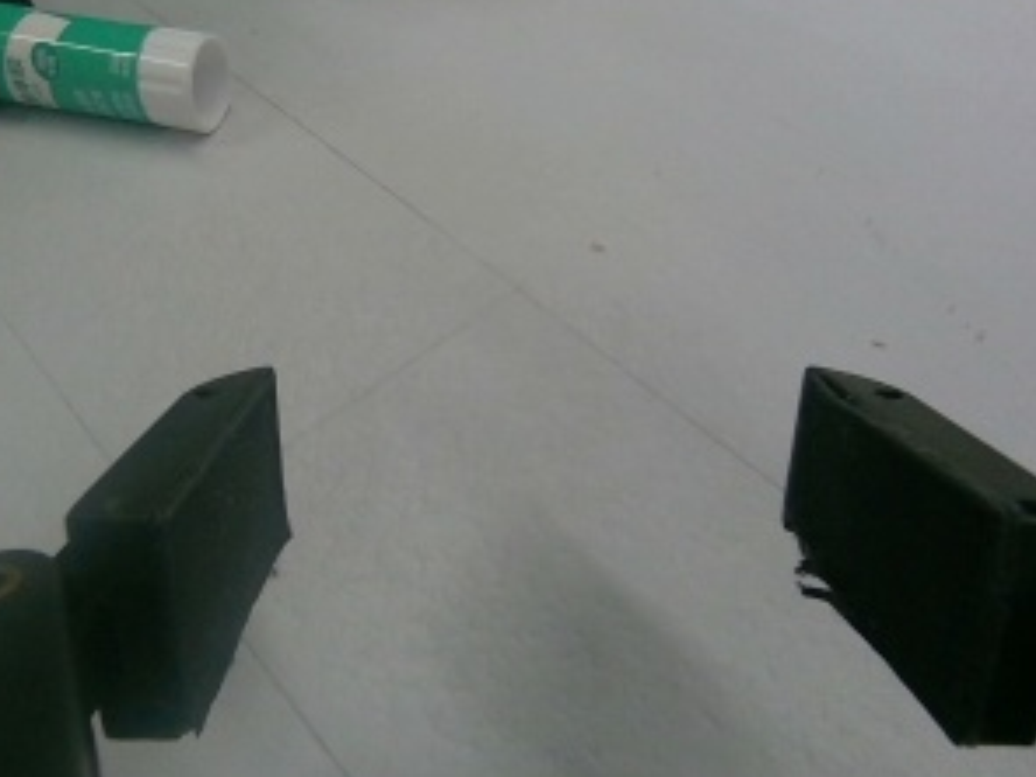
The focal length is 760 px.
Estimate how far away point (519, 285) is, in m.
0.181
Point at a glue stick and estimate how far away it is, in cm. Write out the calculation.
Position in the image: (96, 68)
Endpoints: (54, 105), (68, 15)
Size in pixels = √((68 − 54)² + (105 − 15)²) = 91 px
Actual size ≈ 2.3 cm
Depth = focal length × actual size / size in pixels = 760 × 2.3 / 91 = 19.2 cm
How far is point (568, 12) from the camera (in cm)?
26.3
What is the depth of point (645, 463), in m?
0.153
